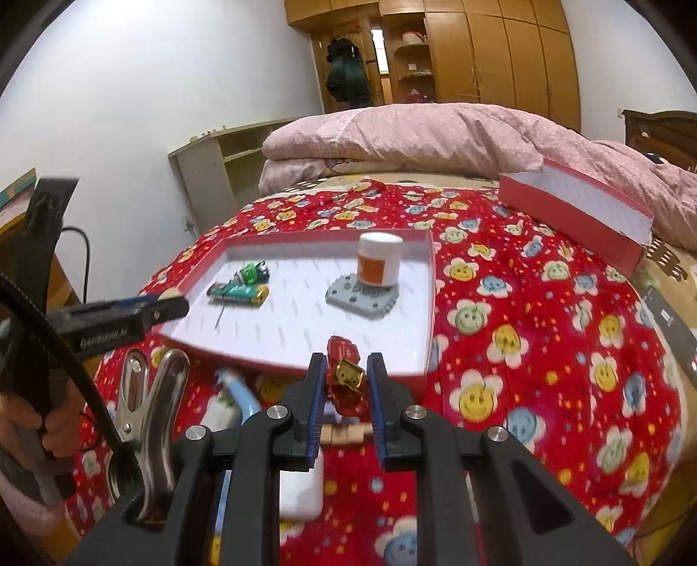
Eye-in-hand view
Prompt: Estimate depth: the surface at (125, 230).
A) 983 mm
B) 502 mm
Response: A

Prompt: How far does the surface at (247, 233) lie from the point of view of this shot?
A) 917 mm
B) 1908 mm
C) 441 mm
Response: C

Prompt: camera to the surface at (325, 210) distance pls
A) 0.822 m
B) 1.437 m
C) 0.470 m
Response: C

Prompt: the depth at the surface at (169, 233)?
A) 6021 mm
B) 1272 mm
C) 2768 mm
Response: B

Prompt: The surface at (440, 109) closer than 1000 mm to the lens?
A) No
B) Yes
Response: B

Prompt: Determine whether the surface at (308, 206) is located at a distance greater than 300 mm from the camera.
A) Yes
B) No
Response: A

